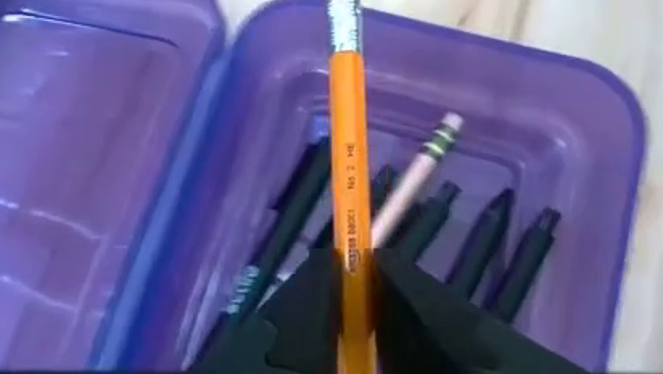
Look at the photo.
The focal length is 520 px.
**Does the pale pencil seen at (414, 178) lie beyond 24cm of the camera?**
No.

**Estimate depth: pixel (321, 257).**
10.1cm.

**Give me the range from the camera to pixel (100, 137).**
20.4cm.

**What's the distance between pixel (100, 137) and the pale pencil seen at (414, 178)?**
12.4cm.

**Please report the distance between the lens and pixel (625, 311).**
18.1cm.

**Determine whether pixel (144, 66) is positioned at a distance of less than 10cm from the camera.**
No.

